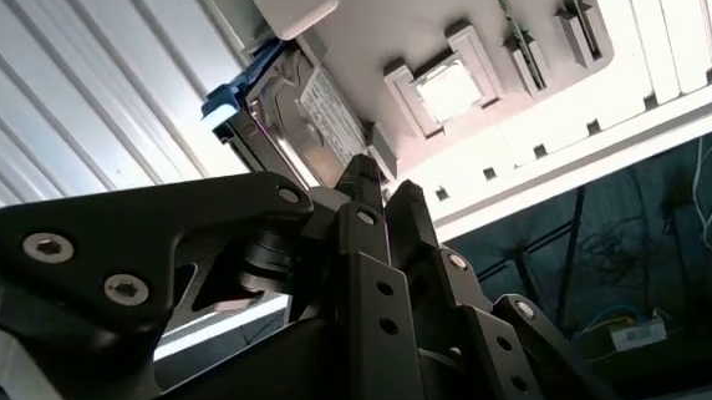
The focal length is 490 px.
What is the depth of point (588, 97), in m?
0.349
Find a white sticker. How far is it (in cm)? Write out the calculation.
Position in the image: (636, 335)
Edge pixels: (614, 341), (664, 329)
Size in pixels = sqrt((664 - 614)^2 + (341 - 329)^2) = 51 px
True size ≈ 15.7 cm
Distance from the camera = focal length * true size / size in pixels = 490 * 15.7 / 51 = 150.8 cm
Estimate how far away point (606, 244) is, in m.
1.400
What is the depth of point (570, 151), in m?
0.371
